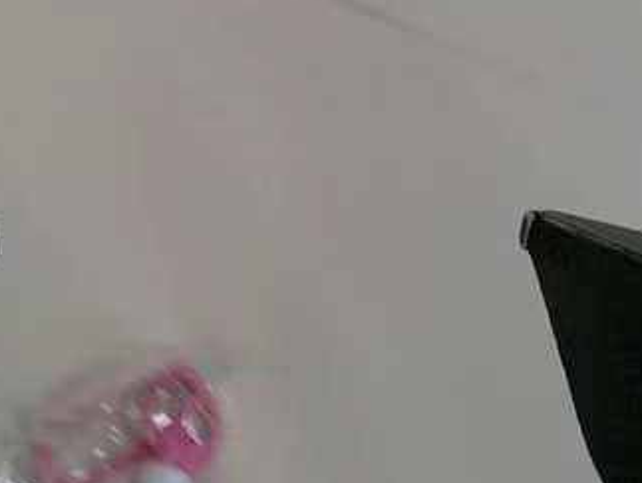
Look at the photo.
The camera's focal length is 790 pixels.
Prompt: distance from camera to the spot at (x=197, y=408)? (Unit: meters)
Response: Depth: 0.224m.

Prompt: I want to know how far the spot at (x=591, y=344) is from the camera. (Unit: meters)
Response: 0.092m, roughly.

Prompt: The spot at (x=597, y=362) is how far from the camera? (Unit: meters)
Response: 0.090m or so.

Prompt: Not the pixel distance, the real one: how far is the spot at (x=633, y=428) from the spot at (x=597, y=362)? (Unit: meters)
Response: I'd say 0.009m.

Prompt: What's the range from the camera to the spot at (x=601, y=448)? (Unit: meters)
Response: Estimated at 0.090m.

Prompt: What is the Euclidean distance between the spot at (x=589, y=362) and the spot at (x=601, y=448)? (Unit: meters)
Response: About 0.009m, straight-line.

